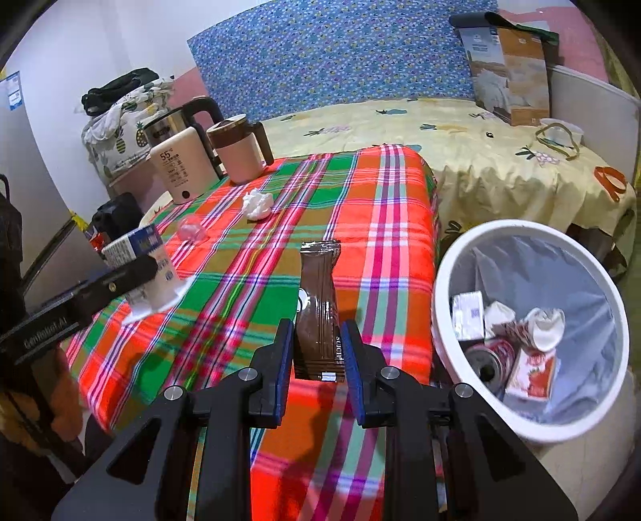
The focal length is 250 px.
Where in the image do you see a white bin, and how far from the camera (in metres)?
(445,289), 0.186 metres

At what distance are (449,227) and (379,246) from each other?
0.450 meters

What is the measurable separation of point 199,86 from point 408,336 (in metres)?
1.815

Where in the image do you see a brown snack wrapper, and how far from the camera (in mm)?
(321,305), 126 mm

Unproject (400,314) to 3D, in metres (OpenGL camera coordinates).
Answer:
(0.070, -0.037, -0.186)

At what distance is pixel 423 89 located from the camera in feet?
3.397

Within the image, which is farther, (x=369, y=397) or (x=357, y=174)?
(x=357, y=174)

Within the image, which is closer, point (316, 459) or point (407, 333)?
point (316, 459)

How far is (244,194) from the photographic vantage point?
43.6 cm

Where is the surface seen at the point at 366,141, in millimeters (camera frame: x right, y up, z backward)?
(176, 410, -720)

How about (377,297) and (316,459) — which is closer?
(316,459)

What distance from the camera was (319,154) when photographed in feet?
1.606

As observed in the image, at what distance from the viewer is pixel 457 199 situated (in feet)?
1.703

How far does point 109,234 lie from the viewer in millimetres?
962

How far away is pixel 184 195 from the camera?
19.78 inches

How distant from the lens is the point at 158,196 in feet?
3.564

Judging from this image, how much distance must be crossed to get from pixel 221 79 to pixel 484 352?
1782 millimetres

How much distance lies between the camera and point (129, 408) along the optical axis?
0.550 feet

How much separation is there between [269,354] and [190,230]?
1.020ft
